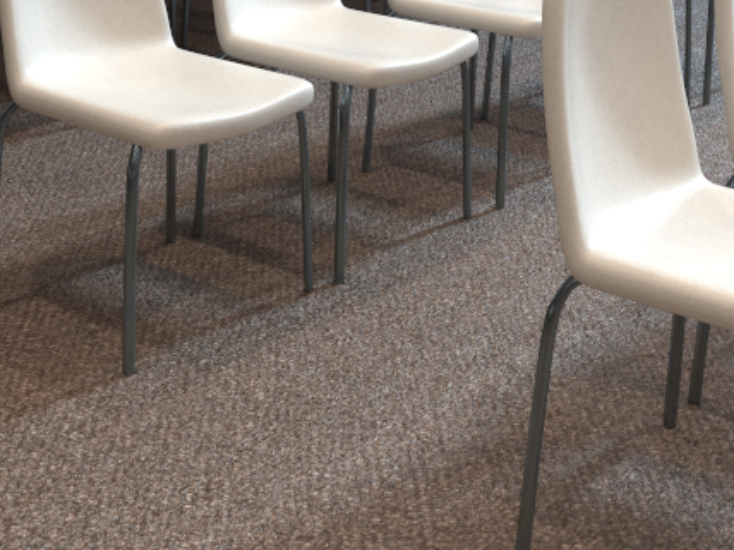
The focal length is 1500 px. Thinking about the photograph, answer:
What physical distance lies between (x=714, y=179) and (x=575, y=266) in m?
1.92

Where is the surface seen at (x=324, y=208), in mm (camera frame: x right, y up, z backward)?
(-102, 163, -3722)

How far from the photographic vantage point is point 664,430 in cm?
275

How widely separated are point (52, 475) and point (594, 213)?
98 cm

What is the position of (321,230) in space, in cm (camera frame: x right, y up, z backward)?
(-11, 11, -358)

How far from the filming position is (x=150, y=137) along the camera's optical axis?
2.73 meters

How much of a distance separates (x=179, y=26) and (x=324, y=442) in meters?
3.05

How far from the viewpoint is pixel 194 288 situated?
3253 mm

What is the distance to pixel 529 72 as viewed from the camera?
16.3ft

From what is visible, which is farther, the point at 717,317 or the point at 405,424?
the point at 405,424

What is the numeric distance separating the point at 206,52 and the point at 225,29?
1.77 metres

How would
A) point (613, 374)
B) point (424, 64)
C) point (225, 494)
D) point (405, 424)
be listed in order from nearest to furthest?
point (225, 494)
point (405, 424)
point (613, 374)
point (424, 64)

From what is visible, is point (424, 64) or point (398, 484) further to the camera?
point (424, 64)

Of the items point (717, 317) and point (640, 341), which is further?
point (640, 341)

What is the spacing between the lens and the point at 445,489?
8.36 ft

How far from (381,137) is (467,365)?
1.42 meters

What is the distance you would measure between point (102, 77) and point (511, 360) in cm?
99

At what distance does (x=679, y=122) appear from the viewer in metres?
2.47

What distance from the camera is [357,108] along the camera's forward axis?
452cm

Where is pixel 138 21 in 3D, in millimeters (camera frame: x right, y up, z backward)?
(-492, 536, -3195)

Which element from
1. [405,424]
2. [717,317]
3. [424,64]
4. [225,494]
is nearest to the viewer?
[717,317]

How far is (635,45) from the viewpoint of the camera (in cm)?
240

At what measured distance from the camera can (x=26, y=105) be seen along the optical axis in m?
2.94
